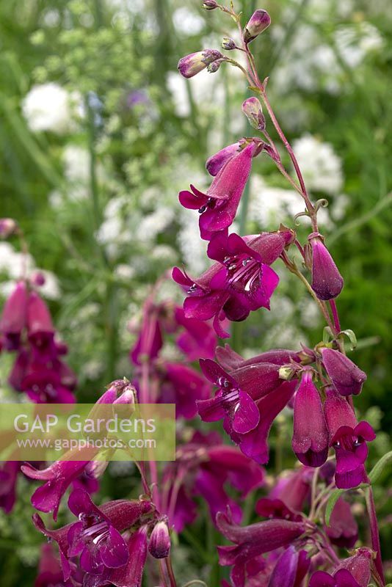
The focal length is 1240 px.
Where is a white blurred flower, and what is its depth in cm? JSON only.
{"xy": [50, 108], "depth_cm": 87.5}
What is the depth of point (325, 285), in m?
0.39
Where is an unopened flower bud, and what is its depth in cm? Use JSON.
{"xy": [324, 271], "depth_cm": 39.0}
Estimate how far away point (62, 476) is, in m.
0.43
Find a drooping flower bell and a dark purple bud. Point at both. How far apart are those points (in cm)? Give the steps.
Drooping flower bell: pixel (96, 533), depth: about 41.2 cm
Dark purple bud: pixel (309, 425), depth: about 39.7 cm
Difference in the image plane: about 7.9 cm
Depth difference = 41.2 - 39.7 = 1.5 cm
Straight-line distance = sqrt(difference in the image plane^2 + depth difference^2) = sqrt(7.9^2 + 1.5^2) = 8.0 cm
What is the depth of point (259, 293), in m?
0.40
